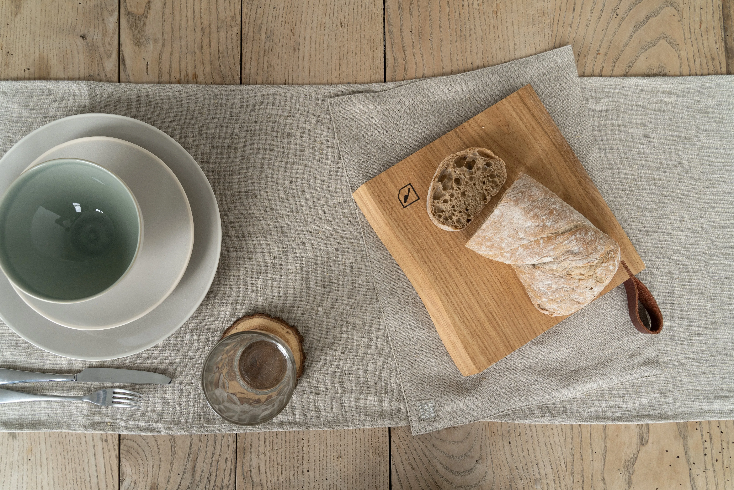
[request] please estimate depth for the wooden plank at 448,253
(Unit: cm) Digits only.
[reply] 54.9
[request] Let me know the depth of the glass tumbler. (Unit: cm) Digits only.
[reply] 50.9
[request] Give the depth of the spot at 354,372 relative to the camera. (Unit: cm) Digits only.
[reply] 56.7
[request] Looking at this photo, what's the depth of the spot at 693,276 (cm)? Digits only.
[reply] 59.0
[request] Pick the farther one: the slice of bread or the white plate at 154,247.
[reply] slice of bread
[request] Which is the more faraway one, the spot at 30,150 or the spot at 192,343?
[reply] spot at 192,343
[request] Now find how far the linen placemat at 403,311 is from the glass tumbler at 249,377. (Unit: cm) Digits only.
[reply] 18.7
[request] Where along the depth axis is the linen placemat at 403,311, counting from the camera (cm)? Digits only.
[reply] 57.2
